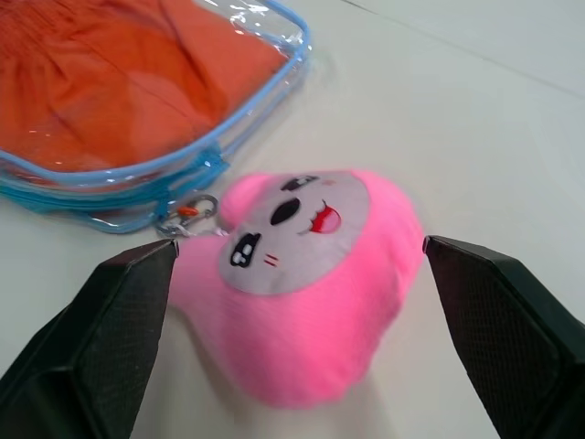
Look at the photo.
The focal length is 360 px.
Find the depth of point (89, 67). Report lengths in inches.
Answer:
9 inches.
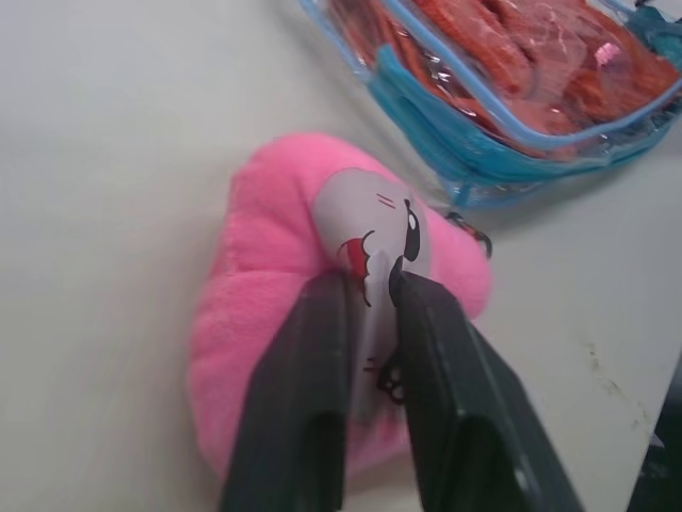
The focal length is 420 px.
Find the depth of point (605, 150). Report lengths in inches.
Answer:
7 inches.
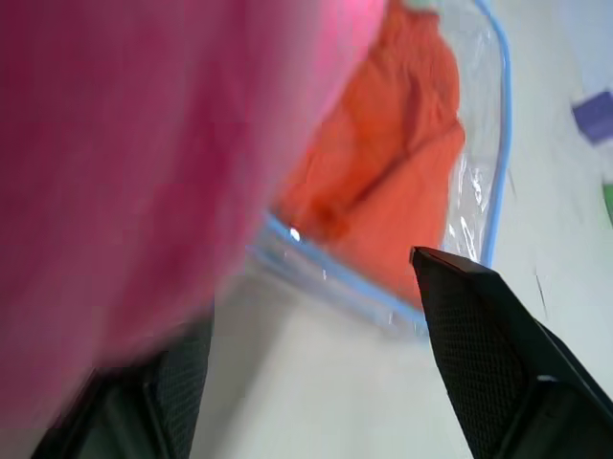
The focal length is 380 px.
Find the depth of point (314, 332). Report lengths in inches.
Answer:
6 inches.
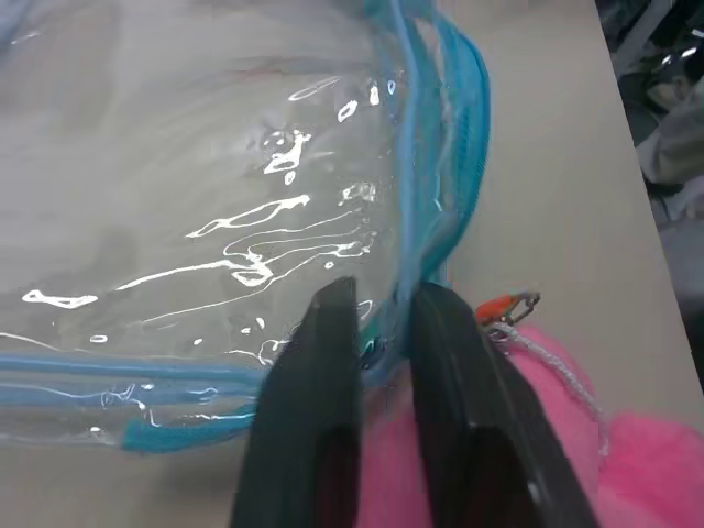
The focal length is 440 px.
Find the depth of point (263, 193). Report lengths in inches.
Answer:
6 inches.
